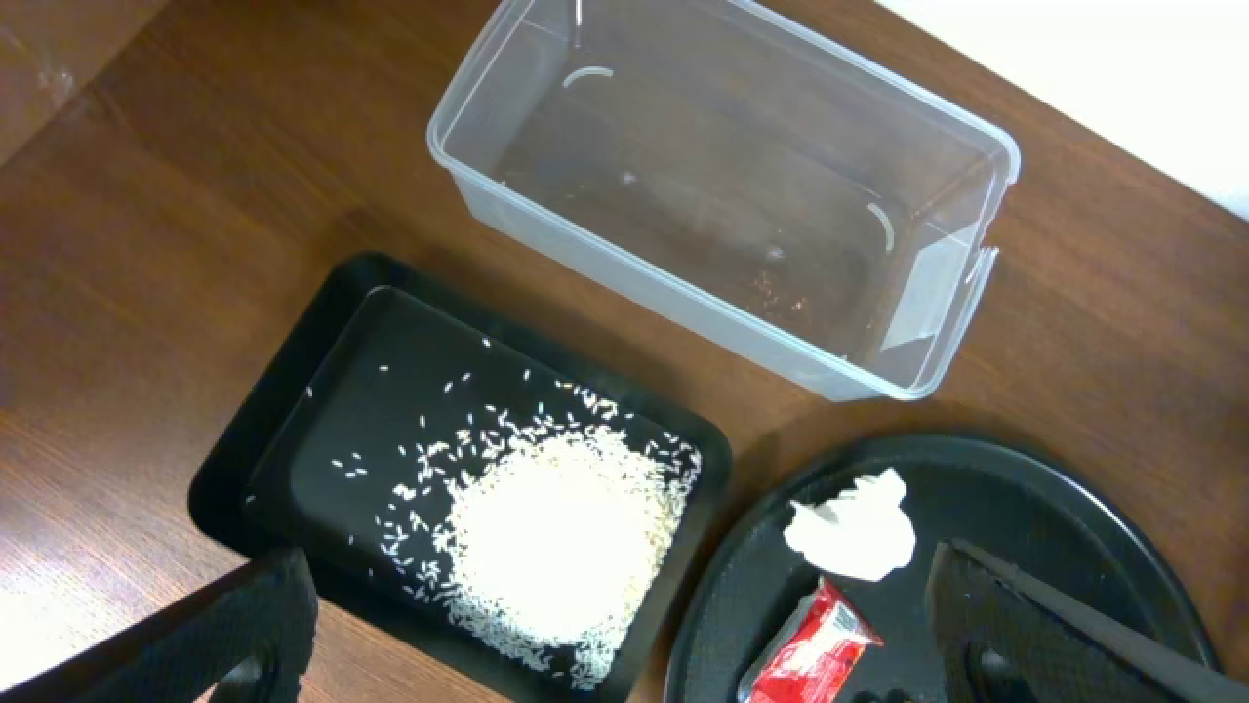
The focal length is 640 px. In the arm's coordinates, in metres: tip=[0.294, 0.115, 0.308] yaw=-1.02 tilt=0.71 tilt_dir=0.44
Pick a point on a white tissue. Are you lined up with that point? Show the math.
White tissue: pixel (851, 536)
Spot straight below the gripper: (575, 527)
Gap right in the image: about 0.164 m
Gap up in the image: about -0.002 m
Image right, in the arm's axes = (cos(yaw), sin(yaw)) = (cos(-1.02), sin(-1.02)) = (0.523, -0.852)
Image up, in the arm's axes = (-sin(yaw), cos(yaw)) = (0.852, 0.523)
Move = gap right * image right + gap up * image up = 0.164 * (0.523, -0.852) + (-0.002) * (0.852, 0.523) = (0.084, -0.141) m
Goal = tip + move = (0.294, 0.115) + (0.084, -0.141) = (0.378, -0.026) m
Distance to move = sqrt(0.084^2 + (-0.141)^2) = 0.164 m
Lined up (within 0.02 m)? 0.164 >= 0.02, so no
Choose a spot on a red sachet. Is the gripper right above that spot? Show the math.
Red sachet: pixel (801, 672)
Spot straight below the gripper: (575, 527)
Gap right in the image: about 0.139 m
Gap up in the image: about -0.084 m
Image right, in the arm's axes = (cos(yaw), sin(yaw)) = (cos(-1.02), sin(-1.02)) = (0.523, -0.852)
Image up, in the arm's axes = (-sin(yaw), cos(yaw)) = (0.852, 0.523)
Move = gap right * image right + gap up * image up = 0.139 * (0.523, -0.852) + (-0.084) * (0.852, 0.523) = (0.001, -0.162) m
Goal = tip + move = (0.294, 0.115) + (0.001, -0.162) = (0.295, -0.047) m
Distance to move = sqrt(0.001^2 + (-0.162)^2) = 0.162 m
Lined up (within 0.02 m)? 0.162 >= 0.02, so no
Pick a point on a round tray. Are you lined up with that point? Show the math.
Round tray: pixel (990, 496)
Spot straight below the gripper: (575, 527)
Gap right in the image: about 0.283 m
Gap up in the image: about 0.022 m
Image right, in the arm's axes = (cos(yaw), sin(yaw)) = (cos(-1.02), sin(-1.02)) = (0.523, -0.852)
Image up, in the arm's axes = (-sin(yaw), cos(yaw)) = (0.852, 0.523)
Move = gap right * image right + gap up * image up = 0.283 * (0.523, -0.852) + 0.022 * (0.852, 0.523) = (0.167, -0.230) m
Goal = tip + move = (0.294, 0.115) + (0.167, -0.230) = (0.461, -0.115) m
Distance to move = sqrt(0.167^2 + (-0.230)^2) = 0.284 m
Lined up (within 0.02 m)? 0.284 >= 0.02, so no
